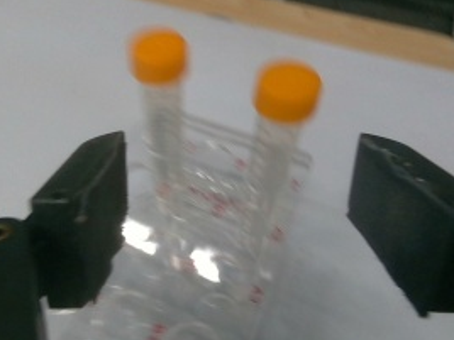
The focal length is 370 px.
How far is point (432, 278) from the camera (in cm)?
7.0
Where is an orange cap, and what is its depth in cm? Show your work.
Location: (288, 82)
Endpoints: (258, 84), (317, 99)
Apparent size = √((317 − 258)² + (99 − 84)²) = 61 px
Actual size ≈ 1.9 cm
Depth = focal length × actual size ÷ apparent size = 370 × 1.9 ÷ 61 = 11.5 cm
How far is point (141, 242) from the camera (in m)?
0.207
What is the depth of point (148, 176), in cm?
23.9
